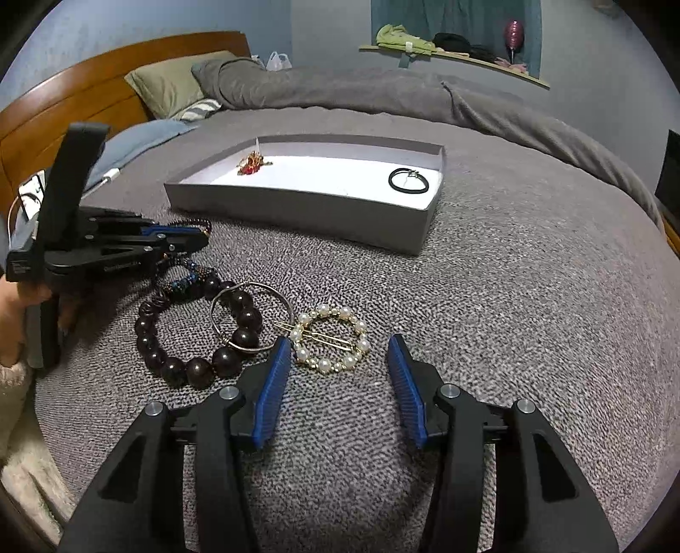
<question>How much further away from here is the shallow grey box at (297, 212) than the grey textured blanket at (510, 319), in millimeters? Tell me briefly.</question>
<answer>66mm farther.</answer>
<question>What depth would a depth sensor at the camera report for the point at (529, 380), in millimeters? Answer in a sentence.</question>
<answer>The depth is 97mm.</answer>
<question>How far off is the red-and-gold ornament at (252, 163) from whoever took this picture, in millimeters? Tell me briefly.</question>
<answer>Estimated at 337mm.</answer>
<question>What's the depth to the point at (417, 117), in millimeters? Tell me briefly.</question>
<answer>Close to 596mm.</answer>
<question>For this image, is the camera closer to the point at (184, 115) or not, when compared with the point at (256, 361)? Reply YES or NO.</question>
<answer>NO</answer>
<question>Based on this photo, what's the distance between the point at (256, 361) and the grey textured blanket at (510, 319), in millimeters? Tell me briefly.</question>
<answer>Around 144mm.</answer>
<question>Let me know the depth of the point at (169, 380). Answer in millimeters. Answer in a sentence.</question>
<answer>The point at (169, 380) sits about 103mm away.</answer>
